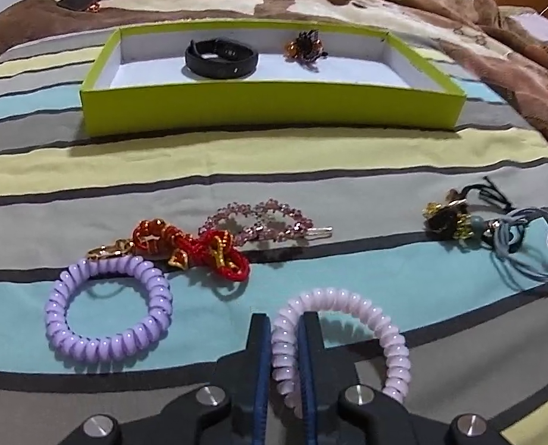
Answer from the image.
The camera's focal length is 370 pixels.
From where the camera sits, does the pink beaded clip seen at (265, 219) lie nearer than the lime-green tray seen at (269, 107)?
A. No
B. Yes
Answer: B
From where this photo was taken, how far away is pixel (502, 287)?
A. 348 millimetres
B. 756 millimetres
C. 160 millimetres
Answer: C
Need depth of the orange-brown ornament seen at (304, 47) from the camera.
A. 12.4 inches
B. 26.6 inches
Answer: A
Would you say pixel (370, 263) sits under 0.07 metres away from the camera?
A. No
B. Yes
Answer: A
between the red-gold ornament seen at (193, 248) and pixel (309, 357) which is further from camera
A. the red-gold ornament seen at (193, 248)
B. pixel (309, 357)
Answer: A
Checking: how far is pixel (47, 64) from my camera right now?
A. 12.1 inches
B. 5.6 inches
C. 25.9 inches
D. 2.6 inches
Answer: A
